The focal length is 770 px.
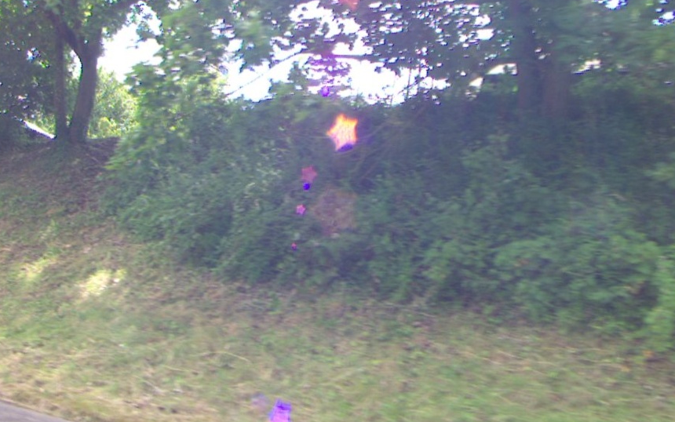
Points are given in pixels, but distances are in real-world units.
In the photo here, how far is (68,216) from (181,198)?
2.98 meters

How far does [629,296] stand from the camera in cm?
739

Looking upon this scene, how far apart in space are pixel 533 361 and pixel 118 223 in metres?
7.43

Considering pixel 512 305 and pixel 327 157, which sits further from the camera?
pixel 327 157

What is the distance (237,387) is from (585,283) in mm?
3515

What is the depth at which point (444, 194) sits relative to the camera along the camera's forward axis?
982 cm

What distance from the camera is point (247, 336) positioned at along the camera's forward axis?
836cm

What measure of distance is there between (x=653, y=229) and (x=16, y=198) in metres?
11.2

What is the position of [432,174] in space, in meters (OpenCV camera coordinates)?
(1.15, -0.41, 9.73)

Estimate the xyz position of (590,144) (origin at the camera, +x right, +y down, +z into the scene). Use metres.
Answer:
(3.36, -0.83, 10.78)

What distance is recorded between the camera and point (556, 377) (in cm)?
700

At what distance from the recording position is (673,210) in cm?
857

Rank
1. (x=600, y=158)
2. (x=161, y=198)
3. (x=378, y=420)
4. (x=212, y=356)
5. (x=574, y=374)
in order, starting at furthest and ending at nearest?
(x=161, y=198), (x=600, y=158), (x=212, y=356), (x=574, y=374), (x=378, y=420)

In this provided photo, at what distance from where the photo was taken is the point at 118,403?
22.2ft

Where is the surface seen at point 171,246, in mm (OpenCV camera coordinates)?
(-2280, 465, 10452)

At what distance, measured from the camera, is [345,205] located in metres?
9.59

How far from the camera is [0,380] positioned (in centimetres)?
738

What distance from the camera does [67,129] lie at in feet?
55.0

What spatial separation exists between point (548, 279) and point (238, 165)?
6354 millimetres

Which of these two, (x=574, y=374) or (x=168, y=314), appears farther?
(x=168, y=314)

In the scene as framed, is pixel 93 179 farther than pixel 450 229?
Yes

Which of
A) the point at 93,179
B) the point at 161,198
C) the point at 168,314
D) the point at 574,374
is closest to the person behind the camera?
the point at 574,374

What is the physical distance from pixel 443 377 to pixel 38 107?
14699 mm
